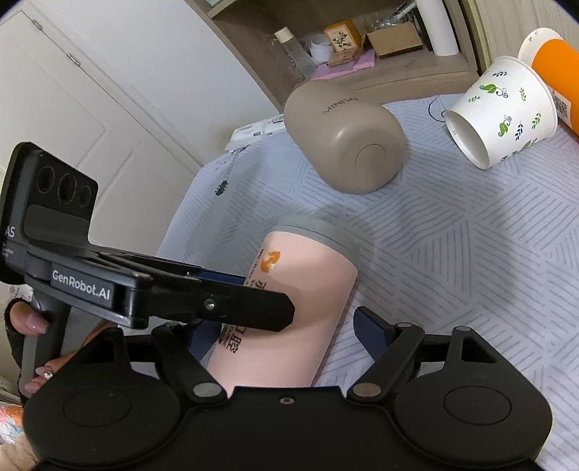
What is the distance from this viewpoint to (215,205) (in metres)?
0.332

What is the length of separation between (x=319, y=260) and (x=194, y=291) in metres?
0.064

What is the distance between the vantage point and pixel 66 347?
11.6 cm

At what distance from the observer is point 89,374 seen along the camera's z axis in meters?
0.051

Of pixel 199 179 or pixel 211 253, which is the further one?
pixel 199 179

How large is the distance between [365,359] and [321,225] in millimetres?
84

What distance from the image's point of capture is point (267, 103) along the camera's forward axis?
1005mm

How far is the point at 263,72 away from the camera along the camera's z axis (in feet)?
1.819

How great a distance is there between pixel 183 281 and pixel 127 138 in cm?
132.0

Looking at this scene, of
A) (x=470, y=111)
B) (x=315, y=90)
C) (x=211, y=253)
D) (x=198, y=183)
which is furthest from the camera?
(x=198, y=183)

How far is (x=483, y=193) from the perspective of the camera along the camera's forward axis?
153 mm

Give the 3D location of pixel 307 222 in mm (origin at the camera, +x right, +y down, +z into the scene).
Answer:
(11, -15, 141)

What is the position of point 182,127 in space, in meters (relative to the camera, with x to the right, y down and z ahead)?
(-0.540, -0.638, 1.222)

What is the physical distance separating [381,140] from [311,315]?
0.125m

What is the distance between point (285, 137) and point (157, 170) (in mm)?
1127

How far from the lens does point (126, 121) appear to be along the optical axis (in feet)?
3.403

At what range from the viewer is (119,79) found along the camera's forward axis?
3.058ft

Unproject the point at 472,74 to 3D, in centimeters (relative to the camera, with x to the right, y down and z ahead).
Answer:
(35.0, -33.4, 33.5)

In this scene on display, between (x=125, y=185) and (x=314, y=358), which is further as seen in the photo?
(x=125, y=185)

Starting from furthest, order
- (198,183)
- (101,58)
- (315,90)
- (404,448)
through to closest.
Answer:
(101,58), (198,183), (315,90), (404,448)

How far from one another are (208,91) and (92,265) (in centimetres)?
118.9

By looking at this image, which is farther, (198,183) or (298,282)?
(198,183)

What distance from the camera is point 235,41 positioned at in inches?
18.59
